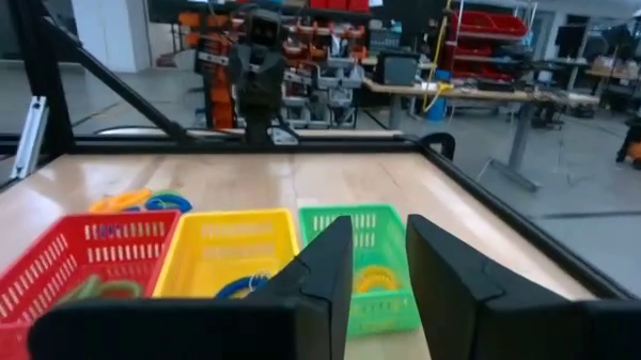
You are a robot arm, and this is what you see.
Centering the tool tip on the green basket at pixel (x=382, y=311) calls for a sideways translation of 20 millimetres right.
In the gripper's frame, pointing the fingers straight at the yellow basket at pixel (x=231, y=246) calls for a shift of 133 millimetres left and 151 millimetres down.
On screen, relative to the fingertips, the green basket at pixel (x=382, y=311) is lower.
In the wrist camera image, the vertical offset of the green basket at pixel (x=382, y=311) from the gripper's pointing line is 148 millimetres down.
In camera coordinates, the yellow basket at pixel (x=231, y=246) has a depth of 371 millimetres.
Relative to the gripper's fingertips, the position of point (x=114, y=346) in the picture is lower.
